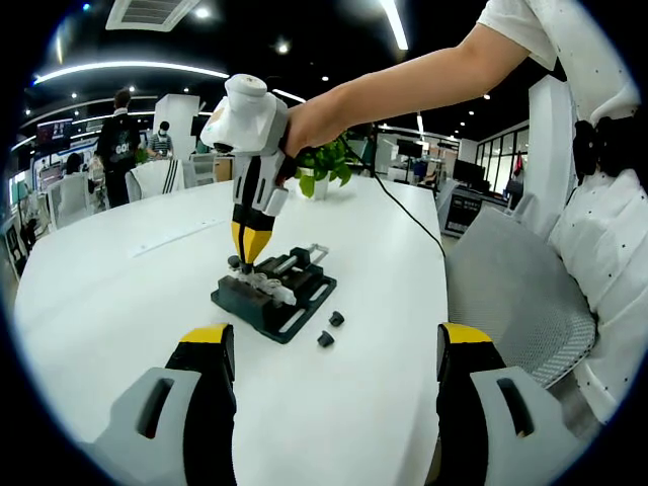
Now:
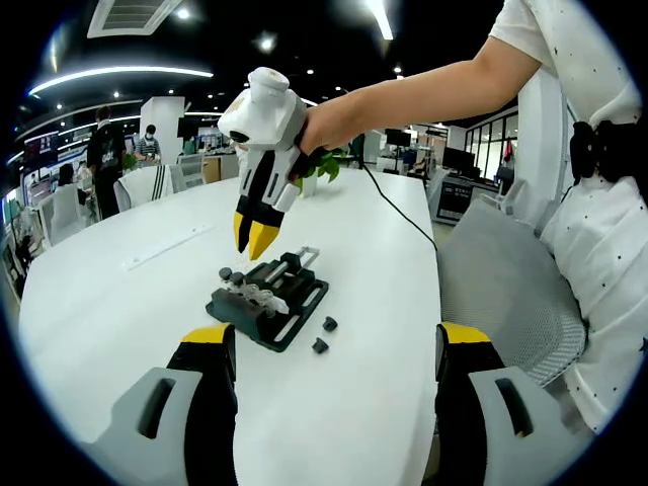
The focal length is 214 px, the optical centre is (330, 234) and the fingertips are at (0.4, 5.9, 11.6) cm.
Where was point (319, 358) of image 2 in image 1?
[323, 352]
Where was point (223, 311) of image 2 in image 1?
[228, 299]
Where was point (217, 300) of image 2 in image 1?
[223, 288]
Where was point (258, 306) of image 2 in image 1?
[265, 294]
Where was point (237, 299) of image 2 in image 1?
[244, 287]
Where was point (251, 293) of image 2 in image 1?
[259, 281]
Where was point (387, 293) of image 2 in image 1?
[393, 292]
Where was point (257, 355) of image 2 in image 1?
[260, 346]
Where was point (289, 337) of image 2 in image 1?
[293, 330]
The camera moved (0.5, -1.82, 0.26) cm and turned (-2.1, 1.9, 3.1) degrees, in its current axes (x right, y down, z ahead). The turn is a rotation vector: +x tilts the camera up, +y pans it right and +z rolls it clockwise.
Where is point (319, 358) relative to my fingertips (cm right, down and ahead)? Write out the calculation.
Same point in image 1: (323, 352)
Lens distortion: too large to triangulate
Estimated depth ≈ 22.0 cm
Right of the camera ≈ -1.4 cm
Down from the camera ≈ 14.5 cm
From the fingertips = (right, down, depth) - fingertips = (-1.4, 14.5, 22.0) - (0.4, 5.9, 11.6) = (-1.8, 8.6, 10.4) cm
Would the fingertips close on that exact spot? no
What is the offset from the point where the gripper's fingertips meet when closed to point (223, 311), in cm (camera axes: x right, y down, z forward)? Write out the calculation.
Same point in image 1: (228, 299)
Lens distortion: too large to triangulate
Estimated depth ≈ 23.7 cm
Right of the camera ≈ -13.8 cm
Down from the camera ≈ 9.9 cm
From the fingertips = (right, down, depth) - fingertips = (-13.8, 9.9, 23.7) - (0.4, 5.9, 11.6) = (-14.2, 4.0, 12.1) cm
Would the fingertips close on that exact spot? no
